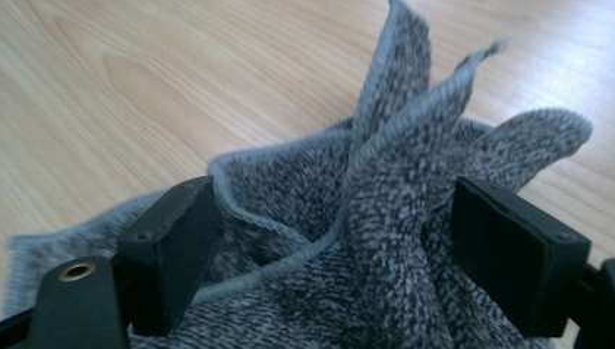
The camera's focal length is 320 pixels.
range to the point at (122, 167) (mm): 150
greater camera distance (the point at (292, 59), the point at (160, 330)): point at (292, 59)
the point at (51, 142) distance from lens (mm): 157
